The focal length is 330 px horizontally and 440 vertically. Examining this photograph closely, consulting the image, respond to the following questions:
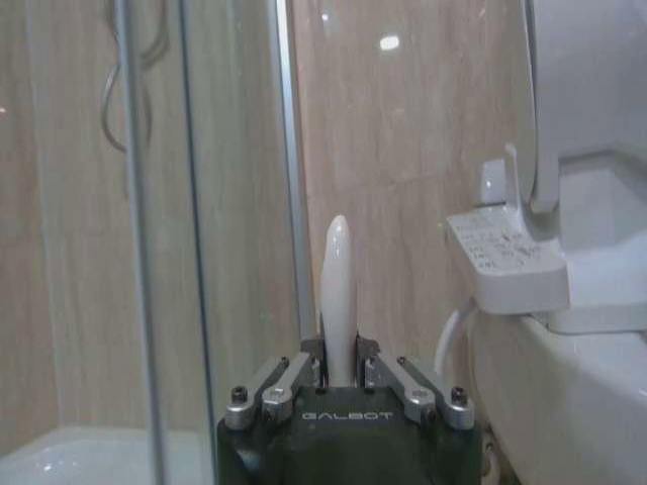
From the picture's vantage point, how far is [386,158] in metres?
0.765

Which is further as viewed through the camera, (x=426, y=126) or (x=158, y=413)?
(x=426, y=126)

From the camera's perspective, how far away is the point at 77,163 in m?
0.987

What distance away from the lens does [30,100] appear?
3.362 feet

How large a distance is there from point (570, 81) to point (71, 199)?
1.230 metres

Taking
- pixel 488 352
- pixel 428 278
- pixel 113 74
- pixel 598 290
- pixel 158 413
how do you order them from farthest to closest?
pixel 113 74 → pixel 428 278 → pixel 488 352 → pixel 158 413 → pixel 598 290

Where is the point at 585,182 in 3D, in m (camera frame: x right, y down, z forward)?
(0.293, -0.053, 0.365)

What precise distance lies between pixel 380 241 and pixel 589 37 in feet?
1.521

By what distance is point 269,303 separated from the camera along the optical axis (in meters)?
0.778

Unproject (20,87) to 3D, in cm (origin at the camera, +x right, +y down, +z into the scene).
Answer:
(-94.4, -36.6, 100.8)

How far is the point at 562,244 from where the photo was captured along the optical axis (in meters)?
0.358

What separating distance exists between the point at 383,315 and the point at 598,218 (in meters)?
0.452

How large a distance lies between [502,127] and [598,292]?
448 millimetres

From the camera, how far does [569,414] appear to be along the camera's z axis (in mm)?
285

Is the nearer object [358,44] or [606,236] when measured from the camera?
[606,236]

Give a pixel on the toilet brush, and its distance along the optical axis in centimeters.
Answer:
(338, 292), 18.0 centimeters

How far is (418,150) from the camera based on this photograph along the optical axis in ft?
2.441

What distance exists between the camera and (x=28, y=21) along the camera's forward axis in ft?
3.447
